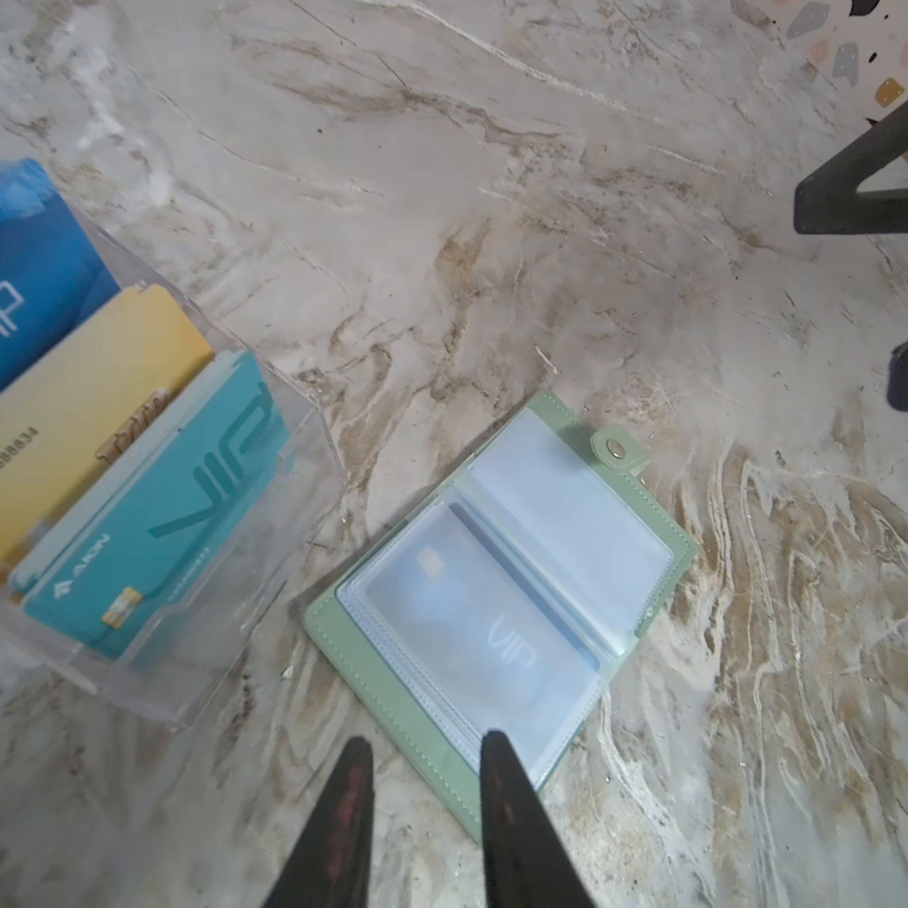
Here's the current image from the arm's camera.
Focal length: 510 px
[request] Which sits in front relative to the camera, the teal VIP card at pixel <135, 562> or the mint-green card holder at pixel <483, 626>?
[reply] the teal VIP card
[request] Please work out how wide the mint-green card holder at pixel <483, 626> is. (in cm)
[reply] 9.9 cm
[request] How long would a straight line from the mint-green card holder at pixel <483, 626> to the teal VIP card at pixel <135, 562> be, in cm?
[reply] 12.2 cm
